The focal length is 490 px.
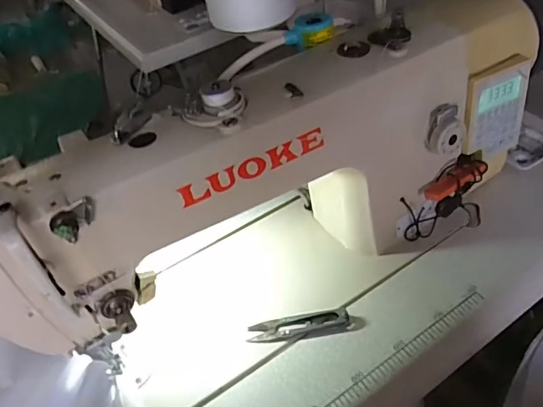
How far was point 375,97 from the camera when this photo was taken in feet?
1.422

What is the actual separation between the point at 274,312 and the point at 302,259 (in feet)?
0.237

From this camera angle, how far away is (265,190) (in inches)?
16.26

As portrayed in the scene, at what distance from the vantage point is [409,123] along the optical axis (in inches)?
18.50

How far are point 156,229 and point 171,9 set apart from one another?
3.405ft

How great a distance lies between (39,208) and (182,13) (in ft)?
3.404

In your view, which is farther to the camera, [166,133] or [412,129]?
[412,129]

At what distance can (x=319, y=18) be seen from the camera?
0.494 m

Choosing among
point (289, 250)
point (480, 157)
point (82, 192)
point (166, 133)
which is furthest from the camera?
point (289, 250)

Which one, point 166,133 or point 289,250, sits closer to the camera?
point 166,133

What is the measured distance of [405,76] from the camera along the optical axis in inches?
17.17

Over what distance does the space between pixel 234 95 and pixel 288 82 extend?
4.9 cm

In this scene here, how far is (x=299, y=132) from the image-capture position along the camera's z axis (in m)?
0.407

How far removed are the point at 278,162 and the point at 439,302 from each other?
225 mm

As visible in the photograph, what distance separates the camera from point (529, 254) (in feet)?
1.640

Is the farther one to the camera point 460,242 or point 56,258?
point 460,242

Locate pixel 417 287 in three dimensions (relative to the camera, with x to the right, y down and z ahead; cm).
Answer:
(15.4, 8.9, 50.3)

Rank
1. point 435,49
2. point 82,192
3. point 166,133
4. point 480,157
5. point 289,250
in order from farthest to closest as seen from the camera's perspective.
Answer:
point 289,250 → point 480,157 → point 435,49 → point 166,133 → point 82,192

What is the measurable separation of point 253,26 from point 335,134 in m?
0.524

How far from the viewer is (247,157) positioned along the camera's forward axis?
397 millimetres

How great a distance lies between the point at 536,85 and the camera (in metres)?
0.898

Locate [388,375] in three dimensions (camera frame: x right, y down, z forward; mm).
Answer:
(108, 159, 439)

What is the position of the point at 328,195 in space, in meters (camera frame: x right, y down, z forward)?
(0.067, -0.009, 0.564)
